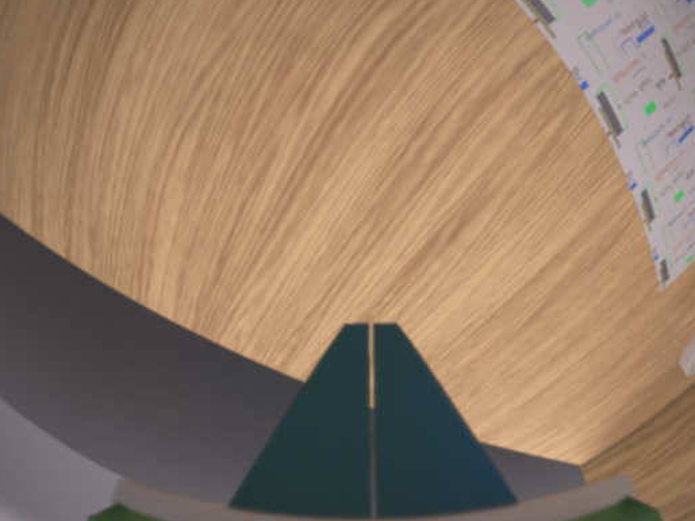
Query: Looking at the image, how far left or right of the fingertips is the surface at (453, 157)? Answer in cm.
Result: right 4.4 cm
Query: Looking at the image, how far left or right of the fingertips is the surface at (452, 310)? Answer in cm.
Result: right 5.7 cm
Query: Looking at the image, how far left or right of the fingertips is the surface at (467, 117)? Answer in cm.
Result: right 5.0 cm
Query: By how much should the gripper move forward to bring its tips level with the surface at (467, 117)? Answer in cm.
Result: about 10.1 cm
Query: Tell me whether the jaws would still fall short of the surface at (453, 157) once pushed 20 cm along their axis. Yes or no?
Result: no
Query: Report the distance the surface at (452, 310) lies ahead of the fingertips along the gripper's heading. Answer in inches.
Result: about 4.1 in
